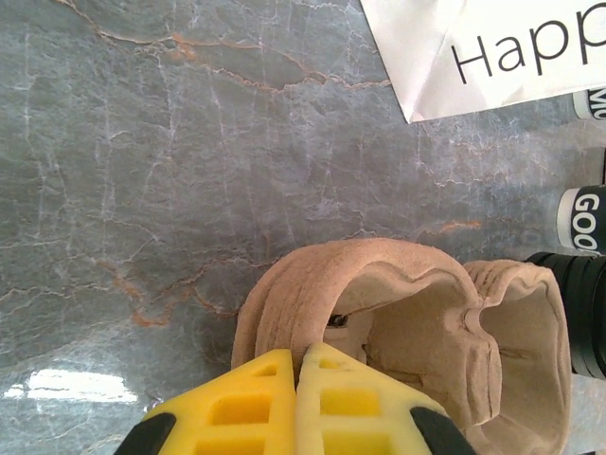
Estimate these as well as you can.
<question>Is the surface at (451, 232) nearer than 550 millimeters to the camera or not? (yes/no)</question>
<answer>yes</answer>
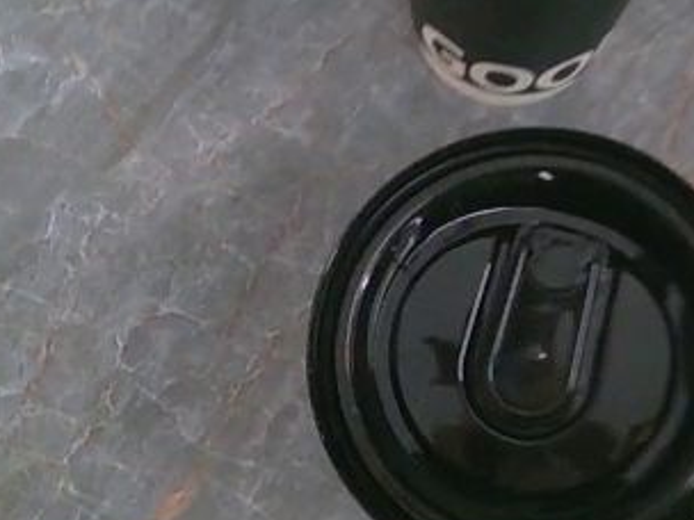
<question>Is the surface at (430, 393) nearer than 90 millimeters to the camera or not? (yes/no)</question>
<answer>no</answer>
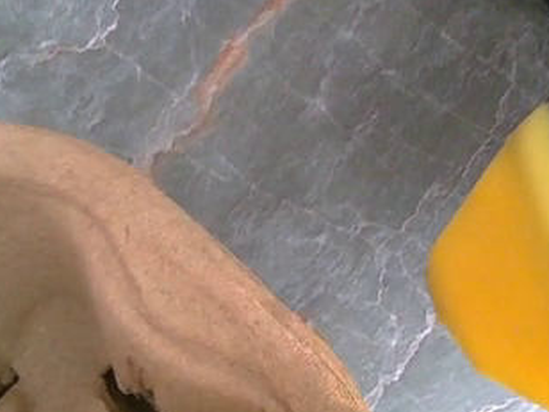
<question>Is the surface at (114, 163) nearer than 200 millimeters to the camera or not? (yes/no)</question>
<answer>yes</answer>
